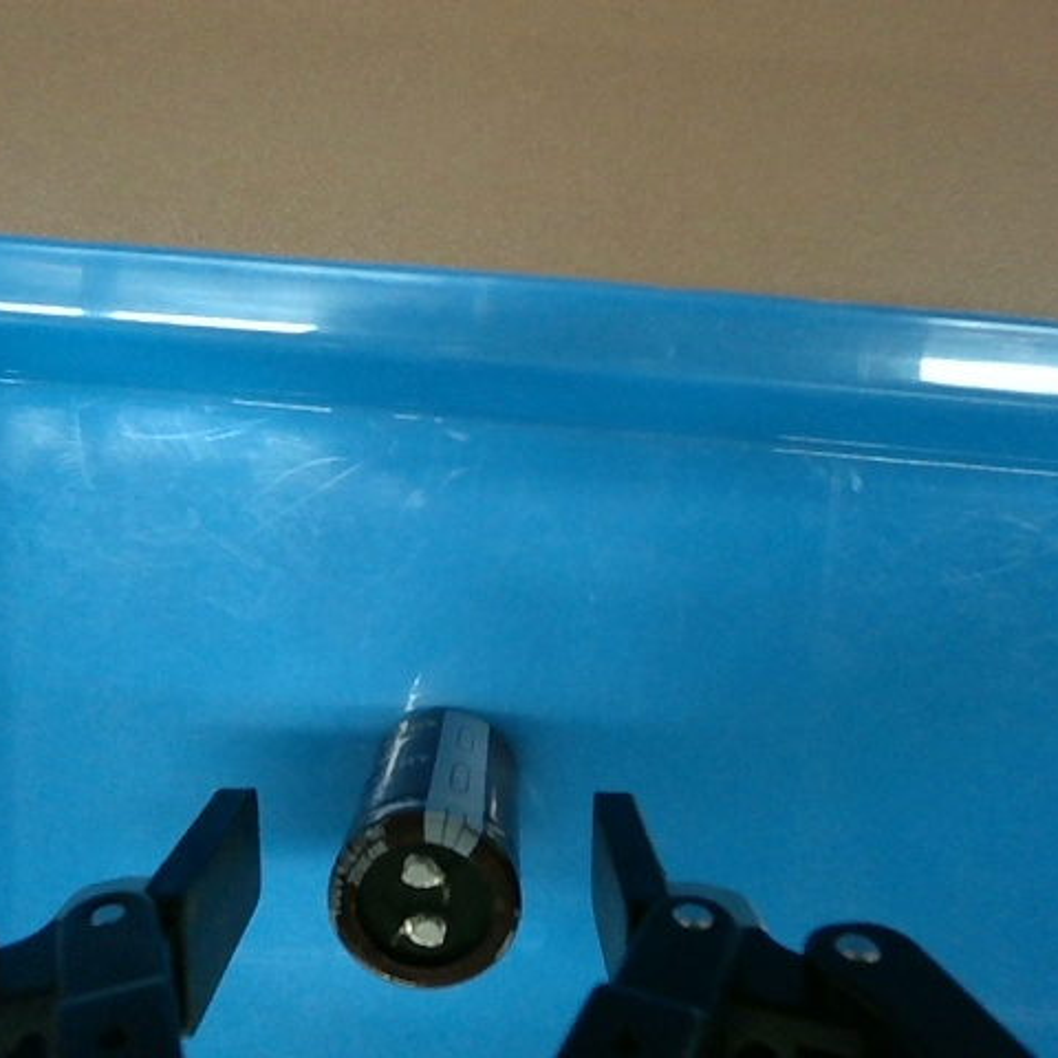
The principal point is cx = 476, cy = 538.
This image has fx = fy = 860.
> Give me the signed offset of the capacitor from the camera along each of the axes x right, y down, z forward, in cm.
(-0.8, 5.5, 13.2)
